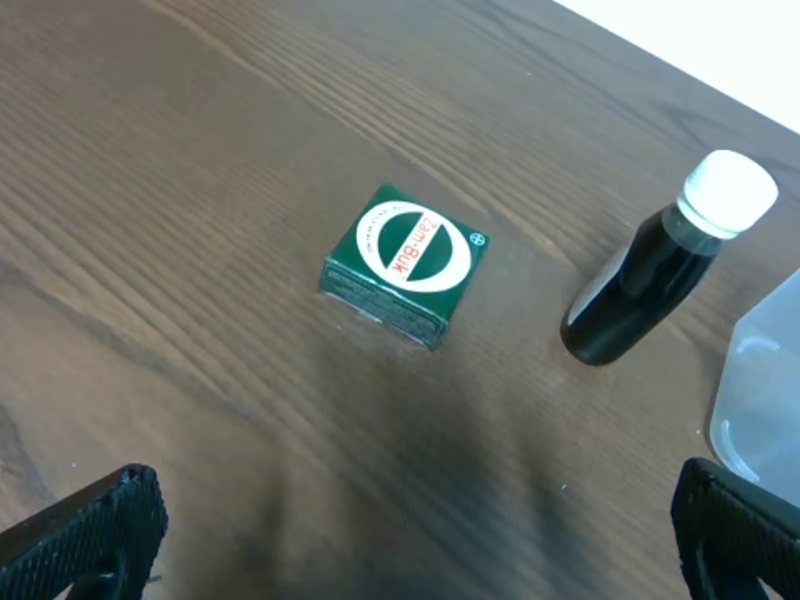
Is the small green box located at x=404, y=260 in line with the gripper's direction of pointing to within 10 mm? No.
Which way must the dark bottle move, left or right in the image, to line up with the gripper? left
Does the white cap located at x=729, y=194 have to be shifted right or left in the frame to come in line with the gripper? left
